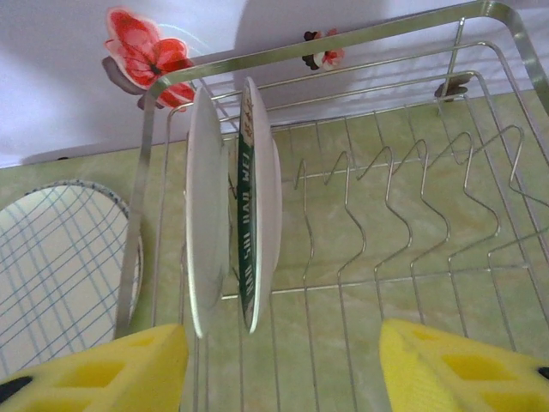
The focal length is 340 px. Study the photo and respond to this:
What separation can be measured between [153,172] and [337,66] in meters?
0.24

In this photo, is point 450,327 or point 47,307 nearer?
point 450,327

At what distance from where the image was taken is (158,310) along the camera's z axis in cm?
33.9

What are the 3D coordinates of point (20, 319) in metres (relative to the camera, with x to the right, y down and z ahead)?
(-0.273, 0.120, 0.352)

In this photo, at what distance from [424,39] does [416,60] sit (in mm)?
22

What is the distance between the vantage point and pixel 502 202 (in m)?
0.31

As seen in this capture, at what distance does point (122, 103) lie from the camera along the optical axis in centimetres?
35.5

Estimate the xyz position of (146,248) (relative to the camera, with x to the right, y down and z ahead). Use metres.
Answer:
(-0.144, 0.046, 0.368)

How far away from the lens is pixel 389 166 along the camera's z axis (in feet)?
1.11

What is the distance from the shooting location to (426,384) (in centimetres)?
6.6

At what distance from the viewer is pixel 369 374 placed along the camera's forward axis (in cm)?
27.8

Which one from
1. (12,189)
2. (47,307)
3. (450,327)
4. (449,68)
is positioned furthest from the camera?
(12,189)

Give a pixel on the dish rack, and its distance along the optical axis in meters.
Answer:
(403, 223), 0.319 meters

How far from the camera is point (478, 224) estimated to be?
0.995 ft

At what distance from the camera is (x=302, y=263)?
326 millimetres

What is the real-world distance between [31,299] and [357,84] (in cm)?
41.2

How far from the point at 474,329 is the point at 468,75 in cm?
23.4

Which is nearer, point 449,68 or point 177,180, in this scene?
point 449,68
